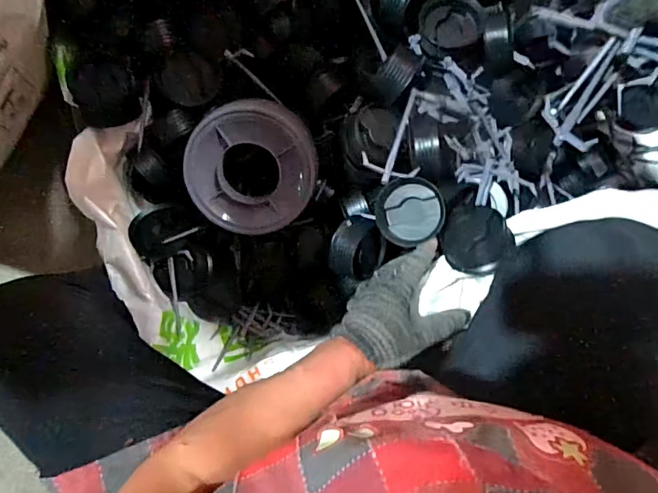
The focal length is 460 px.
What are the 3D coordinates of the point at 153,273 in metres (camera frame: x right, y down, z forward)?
(-0.229, 0.035, 0.599)

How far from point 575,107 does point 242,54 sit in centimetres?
36.8

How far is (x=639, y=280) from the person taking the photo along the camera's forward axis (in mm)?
337

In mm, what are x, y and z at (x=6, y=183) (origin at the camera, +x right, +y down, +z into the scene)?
(-543, -107, 756)

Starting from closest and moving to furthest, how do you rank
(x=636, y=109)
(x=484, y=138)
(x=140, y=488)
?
(x=140, y=488) < (x=484, y=138) < (x=636, y=109)

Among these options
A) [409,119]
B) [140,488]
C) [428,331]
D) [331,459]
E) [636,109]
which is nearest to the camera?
[331,459]

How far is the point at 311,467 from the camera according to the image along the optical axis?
23.0cm

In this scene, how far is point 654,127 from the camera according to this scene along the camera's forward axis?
69.7 centimetres

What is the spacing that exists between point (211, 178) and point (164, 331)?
7.68 inches

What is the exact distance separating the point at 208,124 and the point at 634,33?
39.8 centimetres

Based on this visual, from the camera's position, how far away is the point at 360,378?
44.1 cm

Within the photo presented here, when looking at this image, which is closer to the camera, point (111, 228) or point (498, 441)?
point (498, 441)

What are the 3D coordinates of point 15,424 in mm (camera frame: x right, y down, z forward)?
(-252, 143, 371)

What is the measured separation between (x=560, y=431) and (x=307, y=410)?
0.196 m

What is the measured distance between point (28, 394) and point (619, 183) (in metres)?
0.752

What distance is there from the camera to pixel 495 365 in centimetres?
39.9

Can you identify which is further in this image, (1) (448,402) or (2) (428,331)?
(2) (428,331)

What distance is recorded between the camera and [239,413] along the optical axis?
0.352 meters

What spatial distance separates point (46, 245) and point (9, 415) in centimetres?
56.4

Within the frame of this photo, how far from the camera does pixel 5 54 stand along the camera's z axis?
1.487ft

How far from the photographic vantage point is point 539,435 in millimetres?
245

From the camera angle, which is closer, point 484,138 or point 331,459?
point 331,459

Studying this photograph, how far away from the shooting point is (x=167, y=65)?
1.741 feet
